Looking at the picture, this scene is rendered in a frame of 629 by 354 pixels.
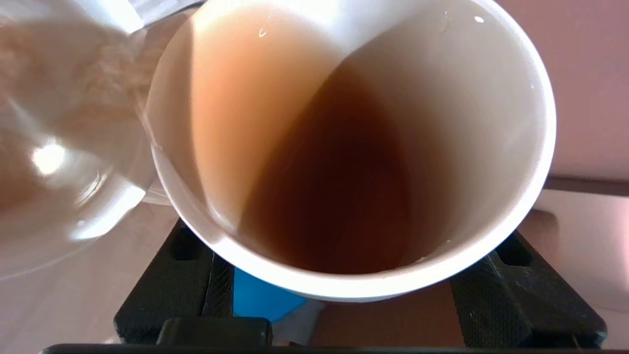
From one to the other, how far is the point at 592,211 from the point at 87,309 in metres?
0.554

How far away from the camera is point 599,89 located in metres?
0.300

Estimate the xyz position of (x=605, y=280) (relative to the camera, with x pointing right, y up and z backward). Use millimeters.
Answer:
(494, -170, -538)

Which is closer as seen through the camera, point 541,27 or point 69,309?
point 69,309

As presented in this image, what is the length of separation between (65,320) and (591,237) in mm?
614

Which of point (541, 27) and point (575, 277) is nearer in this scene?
point (541, 27)

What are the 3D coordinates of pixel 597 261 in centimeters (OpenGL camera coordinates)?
(45.5, -13.2, -50.9)

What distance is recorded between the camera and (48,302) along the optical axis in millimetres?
158

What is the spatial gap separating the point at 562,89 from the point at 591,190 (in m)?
0.170

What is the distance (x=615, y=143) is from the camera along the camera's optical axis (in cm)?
34.2

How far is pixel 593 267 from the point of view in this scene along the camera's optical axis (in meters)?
0.526

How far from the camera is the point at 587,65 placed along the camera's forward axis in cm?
28.5

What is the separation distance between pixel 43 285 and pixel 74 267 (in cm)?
1.4

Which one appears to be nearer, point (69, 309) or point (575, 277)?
point (69, 309)

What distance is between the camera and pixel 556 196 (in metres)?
0.432

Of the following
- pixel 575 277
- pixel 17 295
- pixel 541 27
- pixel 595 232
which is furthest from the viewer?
pixel 575 277

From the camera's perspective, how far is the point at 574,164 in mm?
387

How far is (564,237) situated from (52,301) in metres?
0.612

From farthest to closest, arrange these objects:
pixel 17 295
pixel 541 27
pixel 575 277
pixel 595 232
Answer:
pixel 575 277 > pixel 595 232 > pixel 541 27 > pixel 17 295

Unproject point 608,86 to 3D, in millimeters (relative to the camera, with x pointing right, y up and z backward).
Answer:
(273, 89, -294)

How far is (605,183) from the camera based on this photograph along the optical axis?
38.7cm

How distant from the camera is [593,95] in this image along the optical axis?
1.005 feet

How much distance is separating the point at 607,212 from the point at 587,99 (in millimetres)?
195
